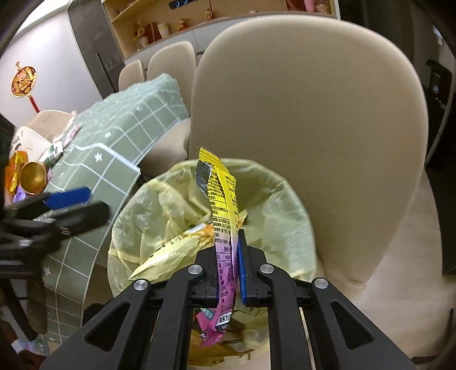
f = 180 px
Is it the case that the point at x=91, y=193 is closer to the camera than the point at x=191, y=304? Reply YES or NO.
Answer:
NO
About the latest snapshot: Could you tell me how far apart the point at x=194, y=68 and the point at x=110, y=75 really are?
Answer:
Roughly 1419 millimetres in a straight line.
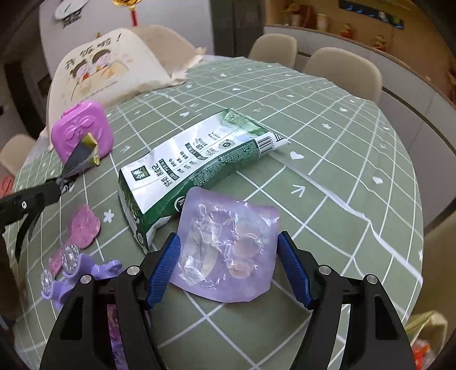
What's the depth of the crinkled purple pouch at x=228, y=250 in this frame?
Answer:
107 millimetres or so.
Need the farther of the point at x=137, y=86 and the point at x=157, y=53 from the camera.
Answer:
The more distant is the point at x=157, y=53.
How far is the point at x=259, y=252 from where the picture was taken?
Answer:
105 millimetres or so.
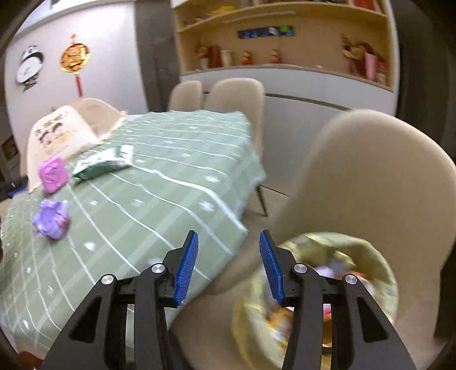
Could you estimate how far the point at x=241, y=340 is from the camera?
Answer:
200 millimetres, roughly.
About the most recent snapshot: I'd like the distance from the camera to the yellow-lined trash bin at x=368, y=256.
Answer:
189 millimetres, roughly.
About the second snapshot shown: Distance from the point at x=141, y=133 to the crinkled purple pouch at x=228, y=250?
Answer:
They're about 207 millimetres apart.
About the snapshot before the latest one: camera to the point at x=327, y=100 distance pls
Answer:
It's about 279 millimetres away.
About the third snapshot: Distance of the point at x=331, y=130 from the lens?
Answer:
Approximately 281 millimetres.
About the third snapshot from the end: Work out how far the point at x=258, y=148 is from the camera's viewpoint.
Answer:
Its depth is about 274 millimetres.
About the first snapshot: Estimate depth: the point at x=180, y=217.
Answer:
About 198 millimetres.
